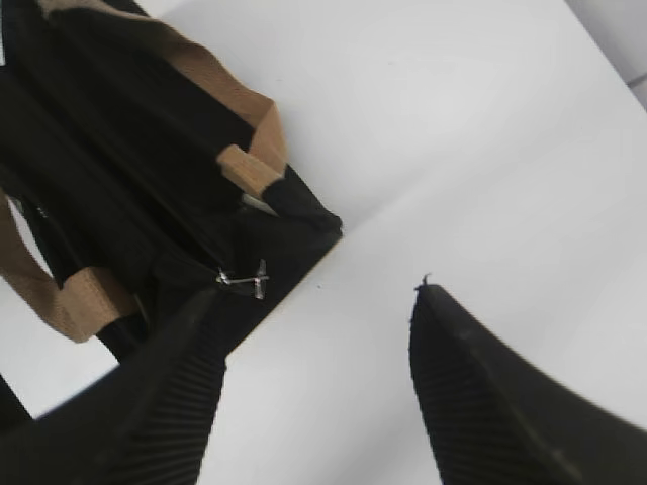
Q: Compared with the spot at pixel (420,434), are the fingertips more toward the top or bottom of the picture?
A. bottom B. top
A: B
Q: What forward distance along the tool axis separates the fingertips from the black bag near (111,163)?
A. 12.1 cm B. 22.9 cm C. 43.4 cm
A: B
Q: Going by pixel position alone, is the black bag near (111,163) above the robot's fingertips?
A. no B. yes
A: B
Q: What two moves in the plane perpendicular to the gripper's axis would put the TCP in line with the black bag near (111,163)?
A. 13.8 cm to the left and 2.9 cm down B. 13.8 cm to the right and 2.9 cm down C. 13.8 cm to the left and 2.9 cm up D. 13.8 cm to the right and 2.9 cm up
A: A
